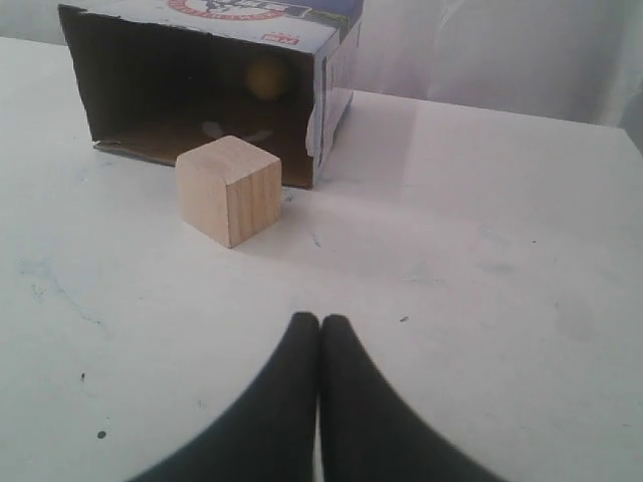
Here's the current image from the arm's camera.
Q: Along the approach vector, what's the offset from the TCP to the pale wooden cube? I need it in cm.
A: Roughly 25.5 cm
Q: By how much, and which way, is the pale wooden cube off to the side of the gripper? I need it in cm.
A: 6.5 cm left
